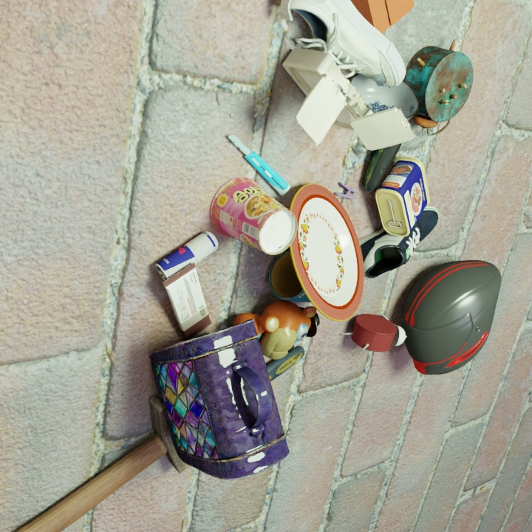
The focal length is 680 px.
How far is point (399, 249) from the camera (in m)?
1.239
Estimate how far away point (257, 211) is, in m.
0.956
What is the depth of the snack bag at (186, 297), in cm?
103.2
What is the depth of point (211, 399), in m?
0.940
